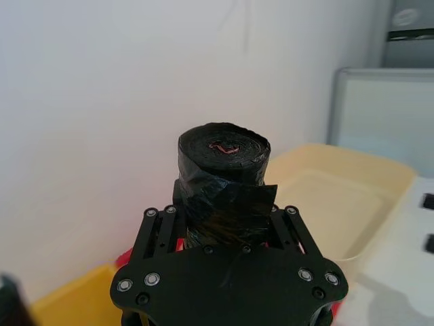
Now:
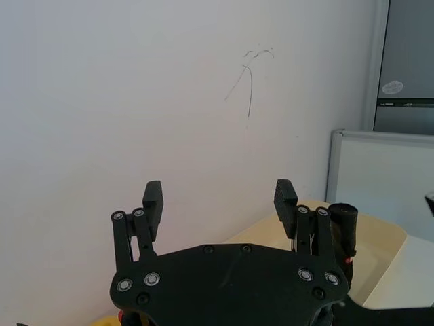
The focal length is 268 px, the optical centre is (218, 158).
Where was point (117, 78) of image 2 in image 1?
out of view
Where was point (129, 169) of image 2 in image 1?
[145, 91]
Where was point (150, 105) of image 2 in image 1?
[165, 16]
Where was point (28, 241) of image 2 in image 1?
[45, 164]
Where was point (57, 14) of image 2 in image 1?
out of view
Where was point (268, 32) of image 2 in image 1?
out of view
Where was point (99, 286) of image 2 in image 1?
[122, 214]
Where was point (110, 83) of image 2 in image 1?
out of view
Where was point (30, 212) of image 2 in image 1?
[43, 134]
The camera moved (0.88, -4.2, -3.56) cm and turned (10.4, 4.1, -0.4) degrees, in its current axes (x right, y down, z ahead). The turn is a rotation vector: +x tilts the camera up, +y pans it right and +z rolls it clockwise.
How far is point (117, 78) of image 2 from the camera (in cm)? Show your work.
Same point in image 1: out of view, so can't triangulate
Depth ≈ 36.8 cm
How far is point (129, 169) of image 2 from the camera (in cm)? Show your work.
Same point in image 1: (145, 91)
Lens distortion: small
Without the rotation = (145, 91) rotated by (-10.4, -4.1, 0.4) degrees = (127, 140)
Shift in y = 140 − 169 = -29 px
Pixels from centre = 140 − 158 = -18 px
Depth = (focal length × move down − pixels from centre × move ahead) ÷ shift = (268 × (-4.2) − (-18) × (-3.56)) ÷ (-29) = (-1125.6 − 64.08) ÷ (-29) = -1189.68 ÷ (-29) = 41.0 cm
